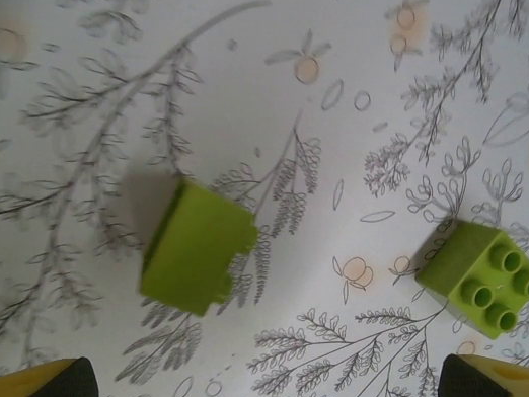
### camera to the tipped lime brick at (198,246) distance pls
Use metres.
Maybe 0.10 metres.

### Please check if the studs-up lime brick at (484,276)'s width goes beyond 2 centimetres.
yes

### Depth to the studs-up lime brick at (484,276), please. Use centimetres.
14 centimetres or so.

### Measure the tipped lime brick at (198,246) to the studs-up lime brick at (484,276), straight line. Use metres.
Roughly 0.10 metres.

